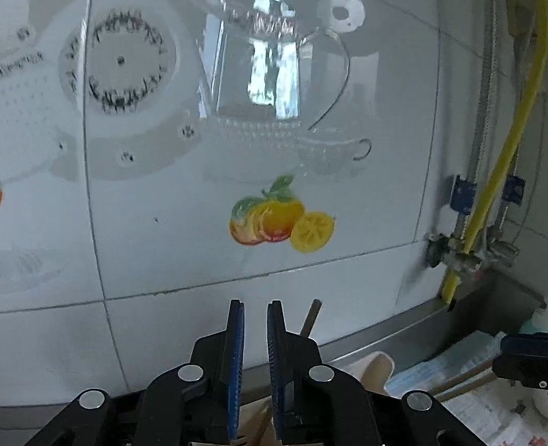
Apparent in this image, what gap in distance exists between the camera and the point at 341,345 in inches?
13.38

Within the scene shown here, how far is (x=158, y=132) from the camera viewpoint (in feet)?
0.61

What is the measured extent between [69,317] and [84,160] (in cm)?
11.8

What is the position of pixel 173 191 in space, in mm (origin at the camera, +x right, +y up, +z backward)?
(-66, 21, -205)

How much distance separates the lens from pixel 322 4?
20.5 cm

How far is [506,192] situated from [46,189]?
53.9cm

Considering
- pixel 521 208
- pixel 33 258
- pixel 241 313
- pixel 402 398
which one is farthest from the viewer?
pixel 521 208

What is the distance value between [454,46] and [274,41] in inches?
9.61

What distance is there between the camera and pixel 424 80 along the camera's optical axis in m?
0.28

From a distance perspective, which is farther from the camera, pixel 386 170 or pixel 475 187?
pixel 475 187

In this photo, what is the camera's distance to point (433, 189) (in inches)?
13.58

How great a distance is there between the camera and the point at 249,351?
29.0cm

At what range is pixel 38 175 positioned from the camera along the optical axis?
0.16 m

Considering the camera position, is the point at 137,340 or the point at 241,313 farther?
the point at 137,340

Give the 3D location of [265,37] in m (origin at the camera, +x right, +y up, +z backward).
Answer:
(-0.004, 0.129, -0.196)

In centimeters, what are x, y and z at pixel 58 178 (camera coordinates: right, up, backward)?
(-13.2, 2.8, -16.4)

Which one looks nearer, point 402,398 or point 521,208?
point 402,398

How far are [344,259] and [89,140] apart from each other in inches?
9.65

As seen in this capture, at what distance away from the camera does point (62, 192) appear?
16.8 centimetres

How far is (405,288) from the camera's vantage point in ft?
1.27

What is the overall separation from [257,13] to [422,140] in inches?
8.41

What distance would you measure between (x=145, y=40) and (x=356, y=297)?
0.31 meters

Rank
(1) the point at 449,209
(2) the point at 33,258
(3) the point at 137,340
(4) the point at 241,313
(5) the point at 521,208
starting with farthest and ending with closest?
(5) the point at 521,208 > (1) the point at 449,209 > (3) the point at 137,340 > (2) the point at 33,258 > (4) the point at 241,313
